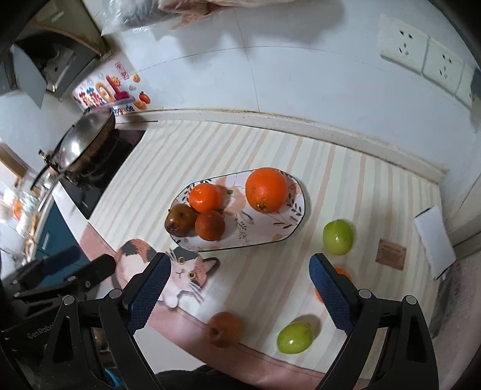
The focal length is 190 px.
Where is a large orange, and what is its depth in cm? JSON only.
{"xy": [266, 186], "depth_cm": 30.2}
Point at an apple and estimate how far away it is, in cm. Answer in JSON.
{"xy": [224, 329], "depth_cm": 23.3}
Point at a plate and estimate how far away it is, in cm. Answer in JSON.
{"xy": [248, 228], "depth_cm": 35.5}
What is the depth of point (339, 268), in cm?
28.5
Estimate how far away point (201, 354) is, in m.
0.263
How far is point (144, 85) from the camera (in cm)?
48.9
